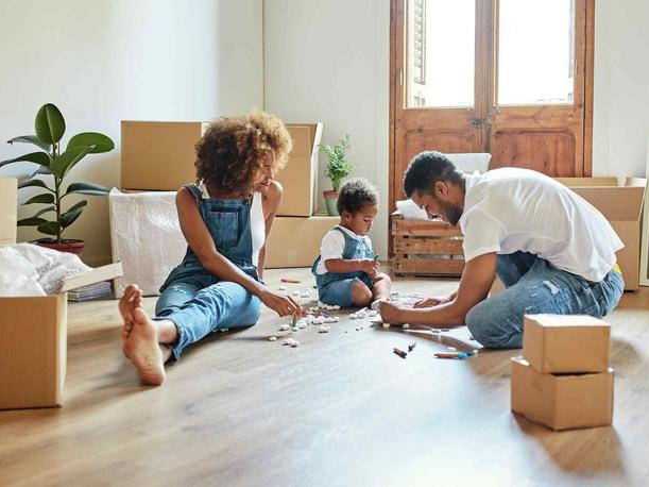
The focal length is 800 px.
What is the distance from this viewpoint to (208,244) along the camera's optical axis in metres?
2.85

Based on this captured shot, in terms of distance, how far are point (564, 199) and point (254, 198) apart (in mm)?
1149

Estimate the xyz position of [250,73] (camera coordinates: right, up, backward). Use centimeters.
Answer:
(-54, 123, -584)

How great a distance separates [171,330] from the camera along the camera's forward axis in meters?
2.40

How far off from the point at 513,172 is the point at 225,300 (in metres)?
1.08

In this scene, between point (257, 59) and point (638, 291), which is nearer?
point (638, 291)

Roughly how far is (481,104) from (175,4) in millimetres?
2059

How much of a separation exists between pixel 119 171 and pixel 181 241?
88 centimetres

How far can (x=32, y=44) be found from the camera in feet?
13.1

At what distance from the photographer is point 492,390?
217 cm

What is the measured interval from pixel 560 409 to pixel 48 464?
111cm

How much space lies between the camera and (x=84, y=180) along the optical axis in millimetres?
4349

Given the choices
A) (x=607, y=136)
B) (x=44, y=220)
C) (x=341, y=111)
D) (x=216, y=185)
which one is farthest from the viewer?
(x=341, y=111)

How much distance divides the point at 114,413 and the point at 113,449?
270 mm

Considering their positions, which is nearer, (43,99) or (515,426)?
(515,426)

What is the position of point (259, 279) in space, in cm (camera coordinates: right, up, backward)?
(-25, -14, -316)

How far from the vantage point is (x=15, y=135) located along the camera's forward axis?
391 centimetres

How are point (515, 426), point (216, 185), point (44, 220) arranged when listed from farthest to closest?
1. point (44, 220)
2. point (216, 185)
3. point (515, 426)

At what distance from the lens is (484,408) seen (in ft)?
6.57

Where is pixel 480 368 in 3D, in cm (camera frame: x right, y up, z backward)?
(48, -38, -241)

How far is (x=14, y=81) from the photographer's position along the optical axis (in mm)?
3900

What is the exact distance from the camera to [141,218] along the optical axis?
3900 millimetres

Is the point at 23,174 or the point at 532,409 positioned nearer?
the point at 532,409
